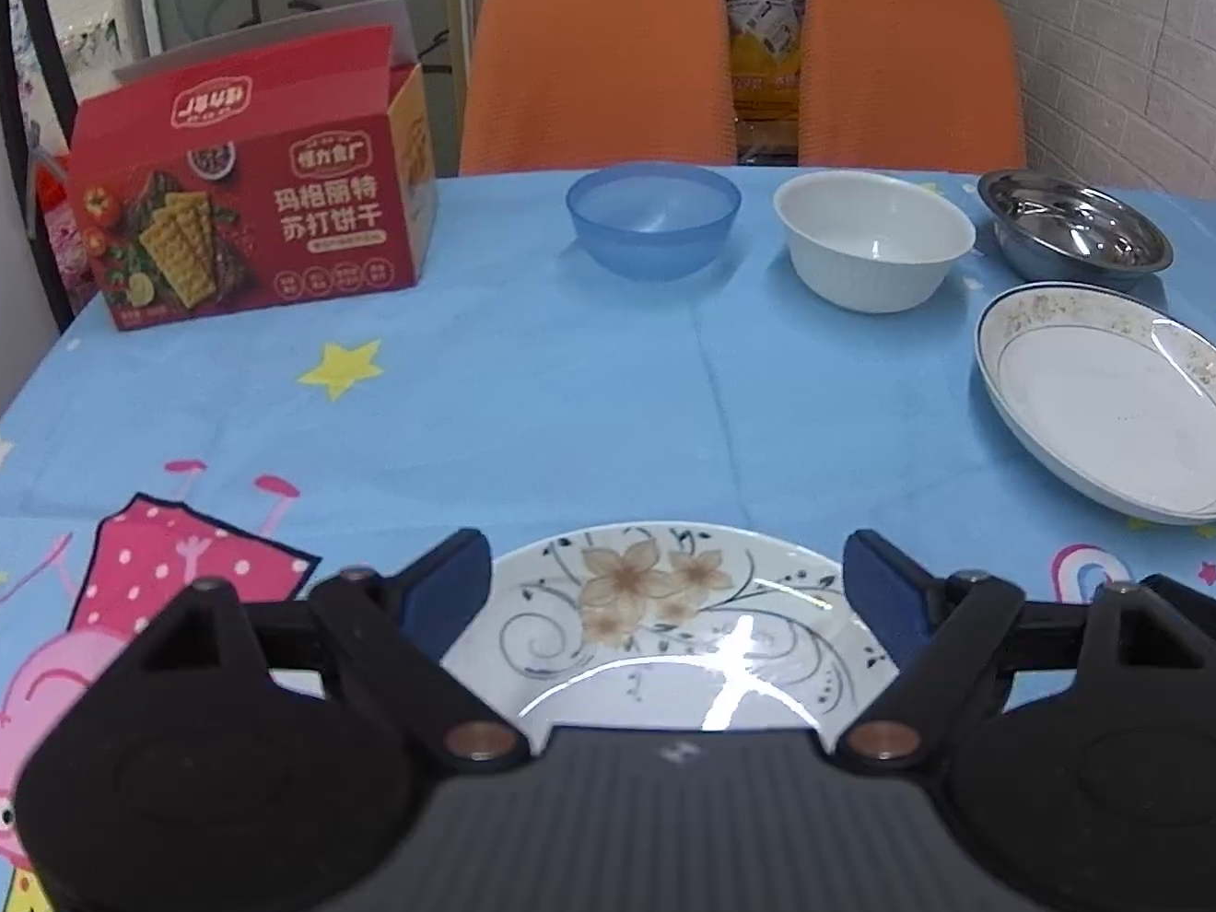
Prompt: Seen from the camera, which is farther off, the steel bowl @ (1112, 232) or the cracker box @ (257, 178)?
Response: steel bowl

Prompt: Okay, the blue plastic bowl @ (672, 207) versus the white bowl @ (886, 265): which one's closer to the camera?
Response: white bowl

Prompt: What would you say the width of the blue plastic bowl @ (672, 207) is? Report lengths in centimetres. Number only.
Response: 8.4

